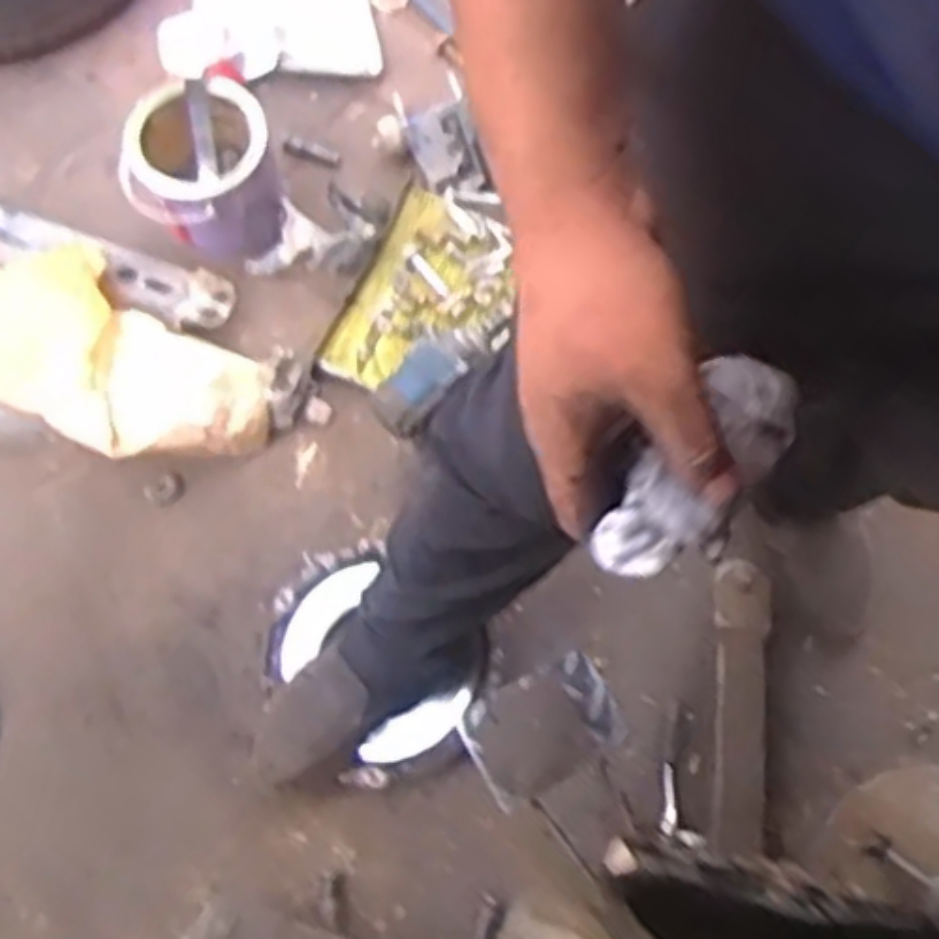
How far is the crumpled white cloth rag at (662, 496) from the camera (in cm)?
46.3
